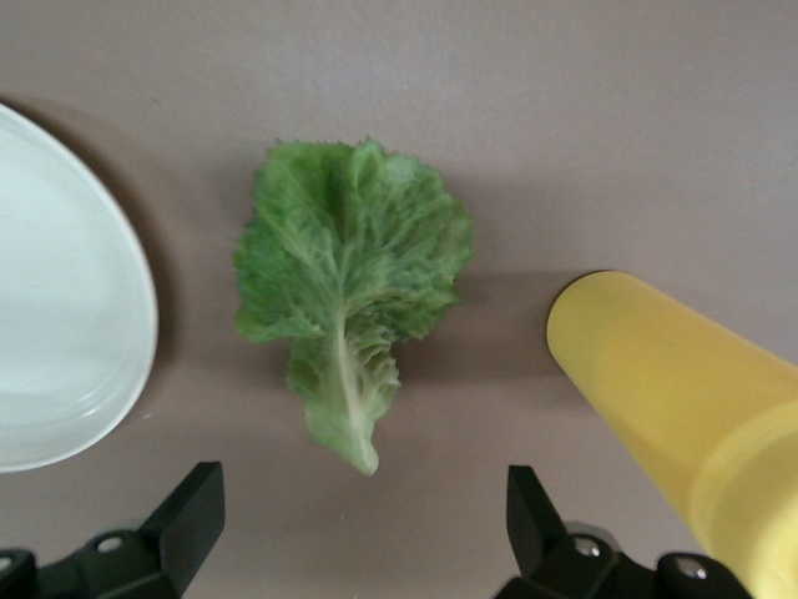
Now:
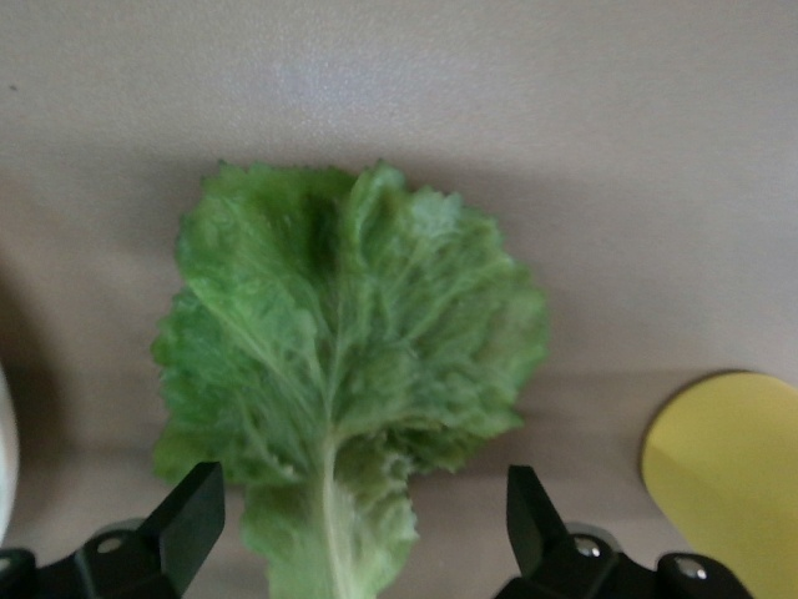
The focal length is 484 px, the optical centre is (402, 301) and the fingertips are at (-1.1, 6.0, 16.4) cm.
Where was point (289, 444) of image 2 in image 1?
[317, 312]
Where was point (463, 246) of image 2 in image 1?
[420, 189]
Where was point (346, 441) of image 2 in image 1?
[351, 313]
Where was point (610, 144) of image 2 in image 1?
[510, 123]
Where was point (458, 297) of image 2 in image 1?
[418, 221]
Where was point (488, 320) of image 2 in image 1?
[437, 234]
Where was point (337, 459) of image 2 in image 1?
[346, 324]
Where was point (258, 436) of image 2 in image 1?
[298, 308]
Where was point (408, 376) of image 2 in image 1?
[388, 267]
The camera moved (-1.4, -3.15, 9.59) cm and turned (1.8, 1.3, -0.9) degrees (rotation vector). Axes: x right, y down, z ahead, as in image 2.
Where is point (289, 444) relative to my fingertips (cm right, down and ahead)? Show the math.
Same point in image 1: (317, 312)
Lens distortion: small
With the camera's turn undone = (317, 312) rotated by (-1.8, -1.3, 0.9) degrees = (305, 326)
Disparity in y = 326 − 444 = -118 px
Pixels from centre = 326 − 301 = 25 px
Depth = (focal length × move down − pixels from centre × move ahead) / disparity = (484 × (-3.15) − 25 × 9.59) / (-118) = (-1524.6 − 239.75) / (-118) = -1764.35 / (-118) = 15.0 cm
Right of the camera = (x − centre x) × depth / focal length = (289 − 402) × 15.0 / 484 = -3.5 cm
Down from the camera = (y − centre y) × depth / focal length = (444 − 301) × 15.0 / 484 = 4.4 cm
From the fingertips = (right, down, depth) − fingertips = (-3.5, 4.4, 15.0) − (-1.1, 6.0, 16.4) = (-2.4, -1.6, -1.4) cm
Between the fingers? maybe
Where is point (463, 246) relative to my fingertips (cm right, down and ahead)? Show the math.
Same point in image 1: (420, 189)
Lens distortion: small
With the camera's turn undone = (420, 189) rotated by (-1.8, -1.3, 0.9) degrees = (411, 205)
Disparity in x = 411 − 463 = -52 px
Pixels from centre = 411 − 402 = 9 px
Depth = (focal length × move right − pixels from centre × move ahead) / disparity = (484 × (-1.4) − 9 × 9.59) / (-52) = (-677.6 − 86.31) / (-52) = -763.91 / (-52) = 14.7 cm
Right of the camera = (x − centre x) × depth / focal length = (463 − 402) × 14.7 / 484 = 1.9 cm
Down from the camera = (y − centre y) × depth / focal length = (246 − 301) × 14.7 / 484 = -1.7 cm
From the fingertips = (right, down, depth) − fingertips = (1.9, -1.7, 14.7) − (-1.1, 6.0, 16.4) = (3.0, -7.7, -1.7) cm
Between the fingers? no
